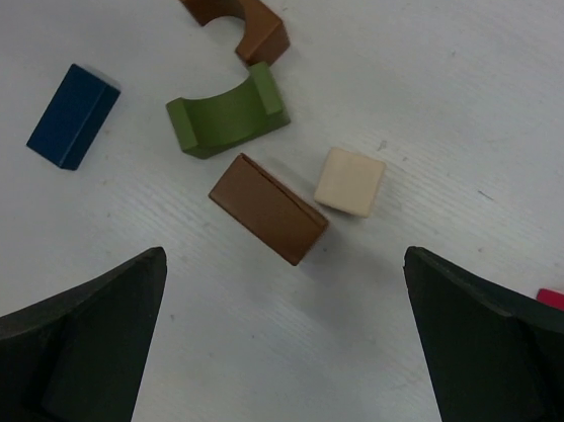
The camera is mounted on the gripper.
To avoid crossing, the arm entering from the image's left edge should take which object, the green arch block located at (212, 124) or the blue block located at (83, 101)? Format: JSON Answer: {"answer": "the blue block"}
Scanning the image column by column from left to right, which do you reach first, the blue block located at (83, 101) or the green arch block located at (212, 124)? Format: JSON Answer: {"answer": "the blue block"}
